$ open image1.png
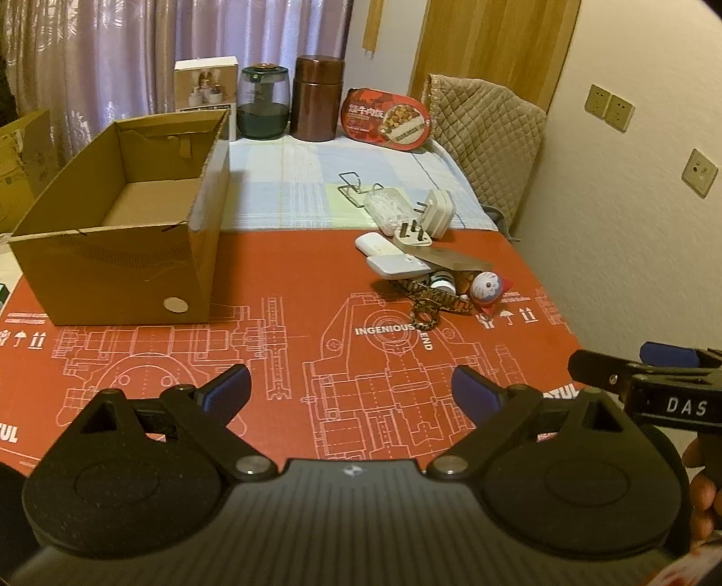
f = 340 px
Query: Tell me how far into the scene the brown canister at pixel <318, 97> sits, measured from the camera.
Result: About 65.1 cm.
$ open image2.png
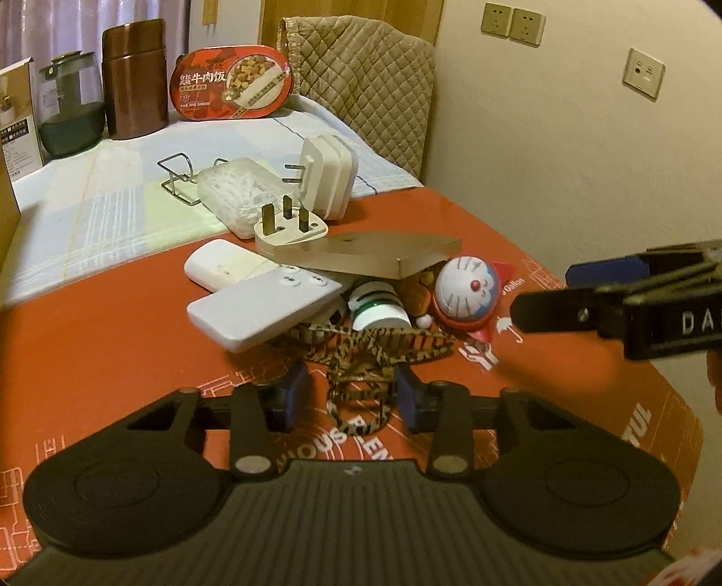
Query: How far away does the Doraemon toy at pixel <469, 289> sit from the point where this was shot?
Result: About 18.1 cm.
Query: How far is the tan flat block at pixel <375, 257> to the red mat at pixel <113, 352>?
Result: About 16.4 cm.
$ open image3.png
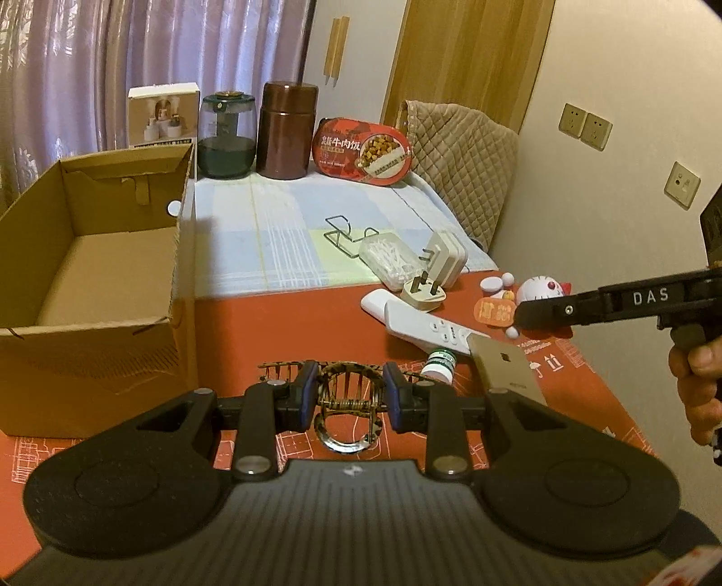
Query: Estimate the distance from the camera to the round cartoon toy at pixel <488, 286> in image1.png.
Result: About 38.4 cm.
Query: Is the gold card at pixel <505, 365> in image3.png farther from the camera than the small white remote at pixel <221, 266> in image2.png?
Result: Yes.
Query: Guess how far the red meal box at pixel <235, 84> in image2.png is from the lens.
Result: About 45.7 cm.
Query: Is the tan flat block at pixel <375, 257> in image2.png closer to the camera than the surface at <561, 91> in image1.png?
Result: Yes.
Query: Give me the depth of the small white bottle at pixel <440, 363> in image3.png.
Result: About 30.6 cm.
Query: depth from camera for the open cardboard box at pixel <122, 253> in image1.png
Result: About 24.8 cm.
